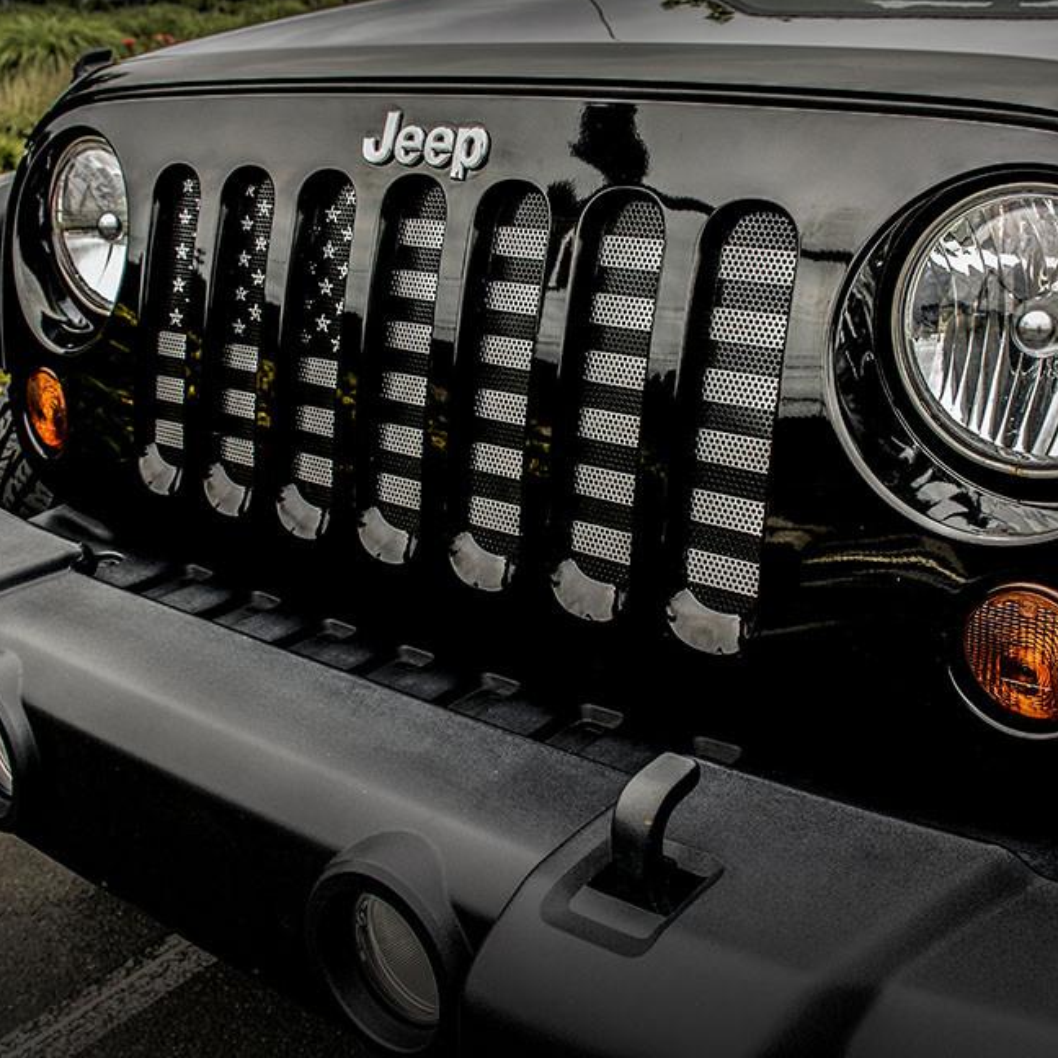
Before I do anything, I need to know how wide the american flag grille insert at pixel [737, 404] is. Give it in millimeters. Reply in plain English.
For the american flag grille insert at pixel [737, 404], the width is 69 mm.
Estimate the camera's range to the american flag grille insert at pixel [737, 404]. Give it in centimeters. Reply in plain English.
Relative to the camera, the american flag grille insert at pixel [737, 404] sits at a depth of 182.6 cm.
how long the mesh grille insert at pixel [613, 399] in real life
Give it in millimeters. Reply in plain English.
A ruler laid along the mesh grille insert at pixel [613, 399] would read about 364 mm.
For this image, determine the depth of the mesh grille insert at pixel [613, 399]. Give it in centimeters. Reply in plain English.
Looking through the camera, the mesh grille insert at pixel [613, 399] is about 189.5 cm away.
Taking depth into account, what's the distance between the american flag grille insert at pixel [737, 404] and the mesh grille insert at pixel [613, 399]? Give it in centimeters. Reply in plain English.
The american flag grille insert at pixel [737, 404] and the mesh grille insert at pixel [613, 399] sit about 12.4 cm from each other.
